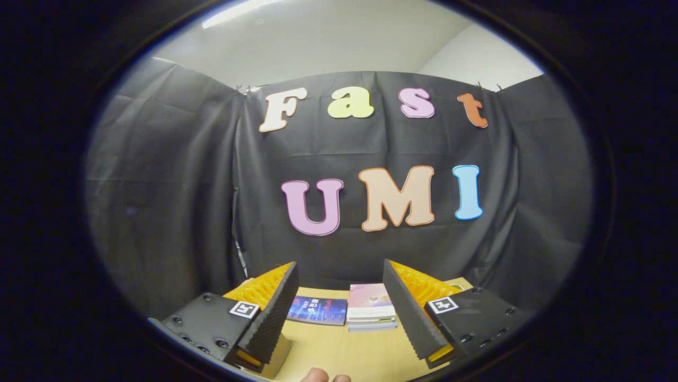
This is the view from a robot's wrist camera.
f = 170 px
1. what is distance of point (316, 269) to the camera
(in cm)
81.4 centimetres or so.
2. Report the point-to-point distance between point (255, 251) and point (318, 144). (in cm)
Close to 75.0 centimetres.
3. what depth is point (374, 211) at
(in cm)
77.8 centimetres.
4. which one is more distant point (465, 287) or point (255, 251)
I'd go with point (255, 251).
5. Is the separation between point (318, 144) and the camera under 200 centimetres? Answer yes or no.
Yes.
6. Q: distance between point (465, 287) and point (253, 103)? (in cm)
~169.8 centimetres
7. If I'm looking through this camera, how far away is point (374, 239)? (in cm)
It's about 77.9 centimetres away.
